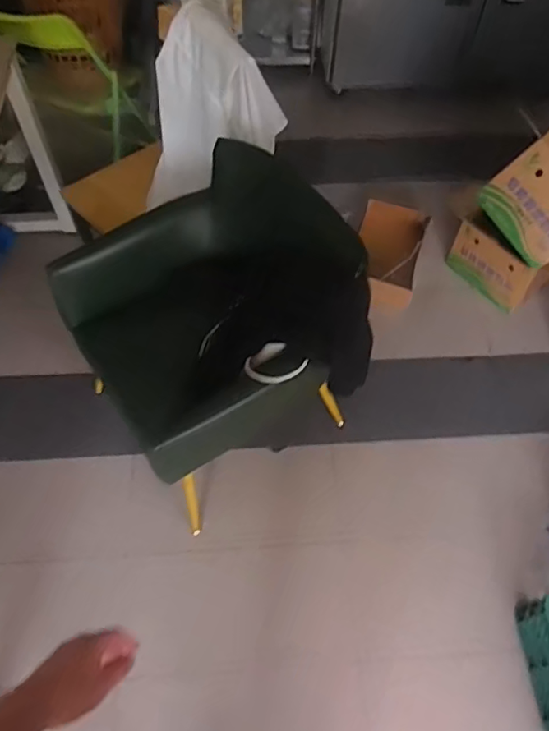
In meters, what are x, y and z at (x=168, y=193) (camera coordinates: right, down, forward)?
(-0.315, -0.510, 1.640)

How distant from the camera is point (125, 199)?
1756mm

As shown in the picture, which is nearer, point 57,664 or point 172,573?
point 57,664

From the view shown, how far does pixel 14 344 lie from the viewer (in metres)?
1.994

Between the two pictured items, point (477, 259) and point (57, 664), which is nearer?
point (57, 664)

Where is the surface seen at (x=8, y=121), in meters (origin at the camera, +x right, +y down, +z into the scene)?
(-0.934, -0.859, 1.944)

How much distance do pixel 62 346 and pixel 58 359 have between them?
56mm

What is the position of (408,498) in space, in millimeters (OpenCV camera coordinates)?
(389, 387, 1603)

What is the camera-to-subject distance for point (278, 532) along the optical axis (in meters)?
1.626

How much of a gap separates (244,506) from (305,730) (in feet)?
1.926

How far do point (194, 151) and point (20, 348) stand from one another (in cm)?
97.4

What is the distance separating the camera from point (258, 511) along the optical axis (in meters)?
1.643

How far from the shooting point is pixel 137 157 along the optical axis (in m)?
1.776

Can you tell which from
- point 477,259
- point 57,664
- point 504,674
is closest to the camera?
point 57,664

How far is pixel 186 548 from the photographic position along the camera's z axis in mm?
1592

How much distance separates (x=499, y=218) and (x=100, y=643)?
1787mm

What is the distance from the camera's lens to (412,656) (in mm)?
1448

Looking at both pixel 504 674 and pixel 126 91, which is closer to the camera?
pixel 504 674

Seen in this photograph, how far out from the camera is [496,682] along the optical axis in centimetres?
139.8

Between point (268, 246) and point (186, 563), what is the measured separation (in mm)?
918

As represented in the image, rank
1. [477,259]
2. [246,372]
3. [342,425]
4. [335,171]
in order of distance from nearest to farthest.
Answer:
[246,372] < [342,425] < [477,259] < [335,171]

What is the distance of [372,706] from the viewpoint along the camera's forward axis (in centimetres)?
140.9

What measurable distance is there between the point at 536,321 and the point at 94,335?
5.000 feet
